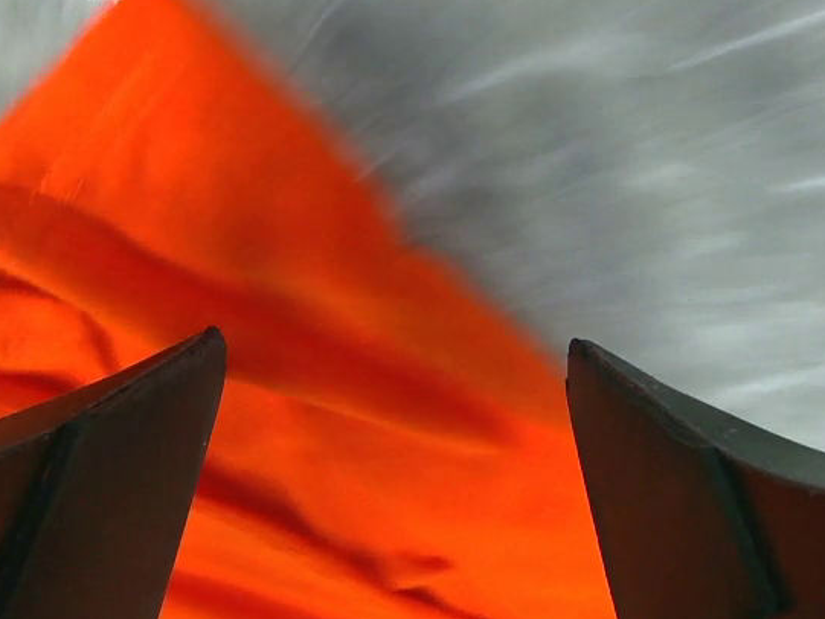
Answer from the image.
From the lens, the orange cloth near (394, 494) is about twenty-one centimetres away.
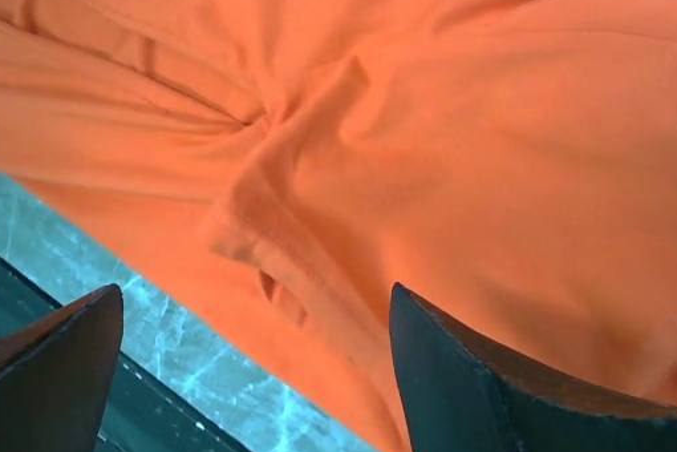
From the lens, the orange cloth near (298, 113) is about twenty centimetres away.
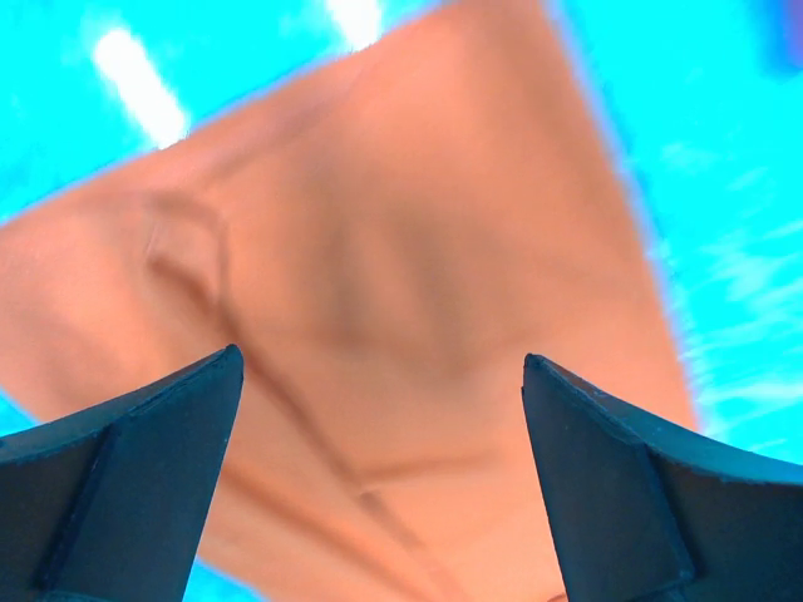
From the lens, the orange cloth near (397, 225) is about twenty-four centimetres away.
